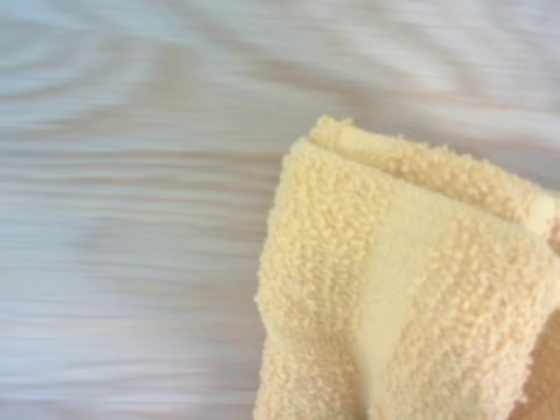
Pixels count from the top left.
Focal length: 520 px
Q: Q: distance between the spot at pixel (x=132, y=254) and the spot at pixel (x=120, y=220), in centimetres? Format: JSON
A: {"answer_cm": 1.0}
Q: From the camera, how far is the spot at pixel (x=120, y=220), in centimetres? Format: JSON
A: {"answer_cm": 14.6}
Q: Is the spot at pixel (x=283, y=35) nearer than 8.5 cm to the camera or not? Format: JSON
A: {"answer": false}
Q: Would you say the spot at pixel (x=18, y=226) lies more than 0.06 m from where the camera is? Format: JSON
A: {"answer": true}
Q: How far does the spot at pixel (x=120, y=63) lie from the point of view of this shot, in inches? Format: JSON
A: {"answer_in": 5.7}
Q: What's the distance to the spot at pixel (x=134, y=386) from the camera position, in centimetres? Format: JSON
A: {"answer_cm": 14.8}
